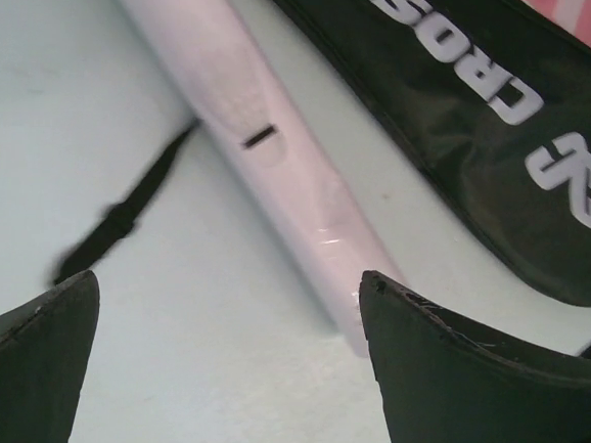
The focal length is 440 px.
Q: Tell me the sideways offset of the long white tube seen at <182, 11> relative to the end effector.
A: left by 3.1 cm
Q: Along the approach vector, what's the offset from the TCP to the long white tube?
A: about 20.8 cm
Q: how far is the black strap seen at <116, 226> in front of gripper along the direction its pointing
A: about 12.8 cm
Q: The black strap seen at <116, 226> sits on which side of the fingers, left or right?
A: left
